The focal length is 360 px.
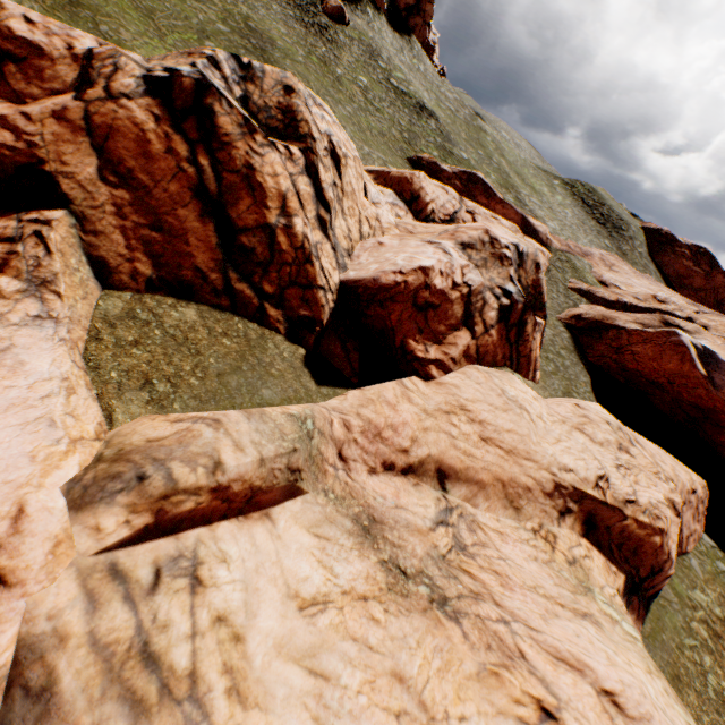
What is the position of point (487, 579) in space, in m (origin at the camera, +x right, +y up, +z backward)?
(3.66, -6.35, -10.61)

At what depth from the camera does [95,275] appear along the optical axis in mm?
12906

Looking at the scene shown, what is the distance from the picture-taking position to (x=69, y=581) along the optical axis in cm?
703

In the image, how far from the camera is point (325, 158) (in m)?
17.5

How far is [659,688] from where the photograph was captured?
909cm

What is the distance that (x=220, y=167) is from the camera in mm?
14359

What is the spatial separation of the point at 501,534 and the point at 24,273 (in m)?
17.6

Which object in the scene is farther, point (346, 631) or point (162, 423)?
point (162, 423)

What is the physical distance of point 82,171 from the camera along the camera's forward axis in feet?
41.1

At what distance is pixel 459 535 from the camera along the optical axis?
1213cm

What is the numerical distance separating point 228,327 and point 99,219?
567 cm

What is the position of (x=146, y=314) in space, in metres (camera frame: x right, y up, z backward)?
(-7.93, 1.77, -13.32)

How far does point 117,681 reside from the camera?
6289 mm

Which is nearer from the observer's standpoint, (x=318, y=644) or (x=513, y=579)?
(x=318, y=644)

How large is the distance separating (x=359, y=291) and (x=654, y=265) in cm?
6609

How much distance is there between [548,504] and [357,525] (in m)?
8.50

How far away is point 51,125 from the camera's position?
40.1 feet

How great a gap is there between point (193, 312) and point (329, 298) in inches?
222

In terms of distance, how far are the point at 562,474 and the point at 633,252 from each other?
57746 millimetres

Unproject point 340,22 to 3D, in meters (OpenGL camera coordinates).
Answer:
(-2.70, 41.61, -44.31)

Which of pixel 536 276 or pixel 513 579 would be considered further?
pixel 536 276

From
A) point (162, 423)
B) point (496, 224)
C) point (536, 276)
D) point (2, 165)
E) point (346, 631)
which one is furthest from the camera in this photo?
point (496, 224)

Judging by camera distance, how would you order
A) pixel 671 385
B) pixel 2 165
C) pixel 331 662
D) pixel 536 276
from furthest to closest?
pixel 671 385 → pixel 536 276 → pixel 2 165 → pixel 331 662
